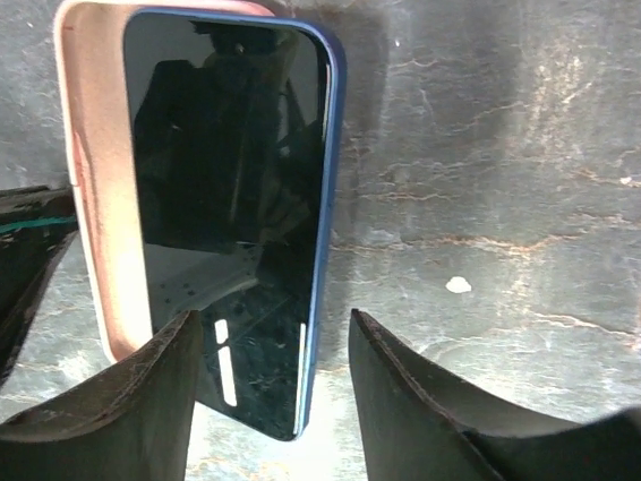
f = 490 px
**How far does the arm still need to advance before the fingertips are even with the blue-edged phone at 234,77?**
Approx. 46 millimetres.

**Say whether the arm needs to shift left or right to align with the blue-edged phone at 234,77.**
Left.

